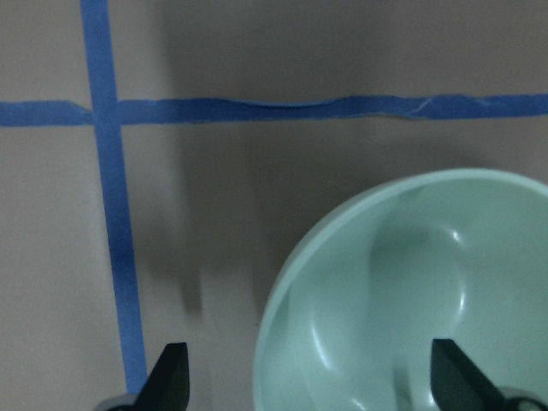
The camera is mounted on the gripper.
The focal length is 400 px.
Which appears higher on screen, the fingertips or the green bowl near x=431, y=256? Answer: the green bowl near x=431, y=256
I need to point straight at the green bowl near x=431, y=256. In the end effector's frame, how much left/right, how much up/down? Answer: right 0.058 meters and up 0.033 meters
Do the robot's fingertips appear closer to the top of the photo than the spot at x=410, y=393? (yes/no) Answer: yes
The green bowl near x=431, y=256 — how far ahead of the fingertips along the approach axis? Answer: 0.025 meters
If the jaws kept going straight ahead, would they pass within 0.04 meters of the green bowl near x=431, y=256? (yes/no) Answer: no
